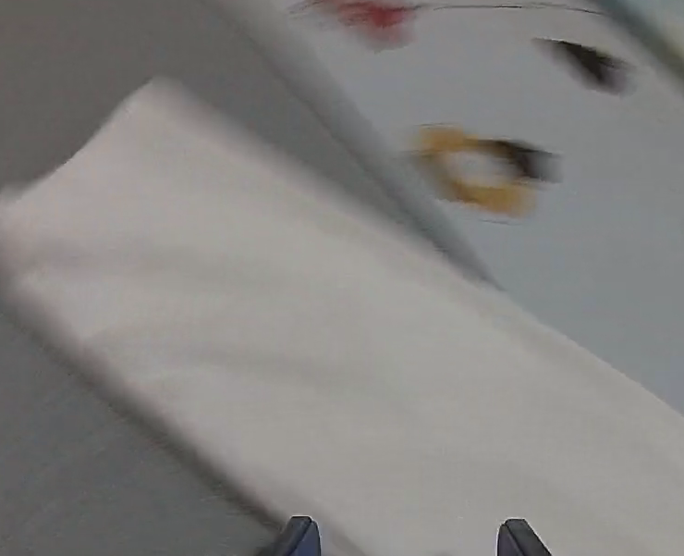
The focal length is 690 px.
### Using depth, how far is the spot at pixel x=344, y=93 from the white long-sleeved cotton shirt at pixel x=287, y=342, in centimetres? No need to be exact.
roughly 16 centimetres

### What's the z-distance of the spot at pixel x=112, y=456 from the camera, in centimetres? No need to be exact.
Somewhere near 20 centimetres.

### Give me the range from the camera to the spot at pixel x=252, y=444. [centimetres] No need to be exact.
I'd estimate 21 centimetres.

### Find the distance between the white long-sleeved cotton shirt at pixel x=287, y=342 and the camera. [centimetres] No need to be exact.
About 23 centimetres.

